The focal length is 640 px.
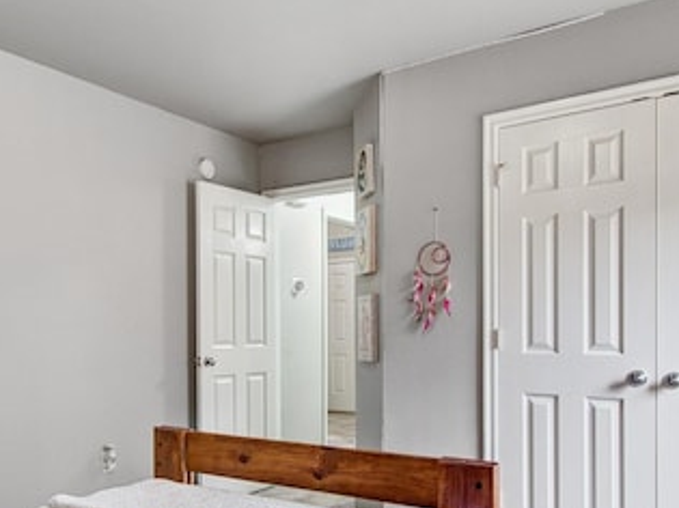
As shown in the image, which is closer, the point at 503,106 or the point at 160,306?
the point at 503,106

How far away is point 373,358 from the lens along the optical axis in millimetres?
3545

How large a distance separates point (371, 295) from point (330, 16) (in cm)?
144

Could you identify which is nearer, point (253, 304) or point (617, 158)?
point (617, 158)

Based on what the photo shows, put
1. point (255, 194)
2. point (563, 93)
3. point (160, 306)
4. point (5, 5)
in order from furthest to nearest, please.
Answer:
point (255, 194) > point (160, 306) > point (563, 93) > point (5, 5)

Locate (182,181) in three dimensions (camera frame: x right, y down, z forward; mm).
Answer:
(-1042, -469, 4127)

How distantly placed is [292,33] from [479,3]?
32.2 inches

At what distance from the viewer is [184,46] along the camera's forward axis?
314 cm

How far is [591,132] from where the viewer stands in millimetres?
3074

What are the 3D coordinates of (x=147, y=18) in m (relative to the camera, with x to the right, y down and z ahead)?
(-0.86, -1.04, 2.83)

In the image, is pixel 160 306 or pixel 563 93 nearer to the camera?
pixel 563 93

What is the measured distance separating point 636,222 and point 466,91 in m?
1.01

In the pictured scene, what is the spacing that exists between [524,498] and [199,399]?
1.97m

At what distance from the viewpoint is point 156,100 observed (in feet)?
12.6

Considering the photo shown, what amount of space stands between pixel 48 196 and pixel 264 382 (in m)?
2.02

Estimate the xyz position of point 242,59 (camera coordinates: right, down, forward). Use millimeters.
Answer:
(-512, -987, 3321)

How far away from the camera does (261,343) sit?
177 inches

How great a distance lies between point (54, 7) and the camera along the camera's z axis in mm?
2676

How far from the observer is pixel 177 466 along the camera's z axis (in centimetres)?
186

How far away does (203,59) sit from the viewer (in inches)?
130

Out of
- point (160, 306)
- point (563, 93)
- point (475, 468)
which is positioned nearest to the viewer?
point (475, 468)

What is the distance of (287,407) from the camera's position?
206 inches

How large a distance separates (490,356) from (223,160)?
2354mm
